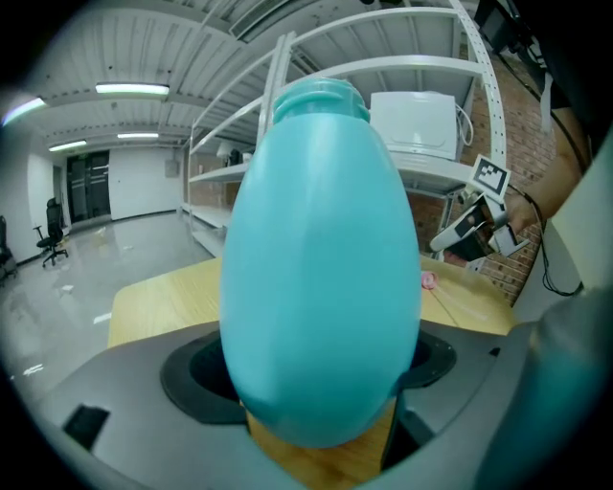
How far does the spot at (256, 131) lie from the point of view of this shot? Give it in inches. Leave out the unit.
43.2

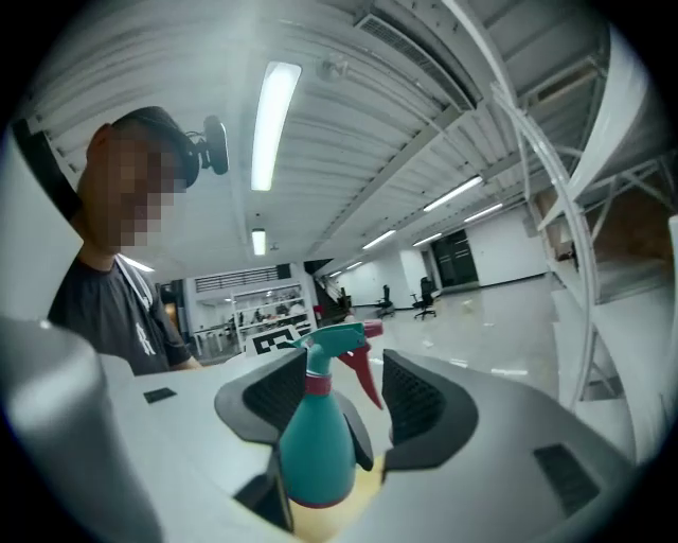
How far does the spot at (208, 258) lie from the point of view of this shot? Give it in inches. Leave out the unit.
125.5

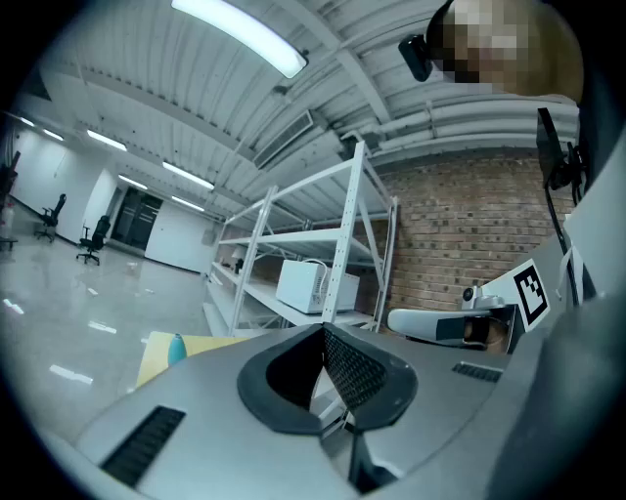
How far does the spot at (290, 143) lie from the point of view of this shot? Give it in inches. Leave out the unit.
59.8

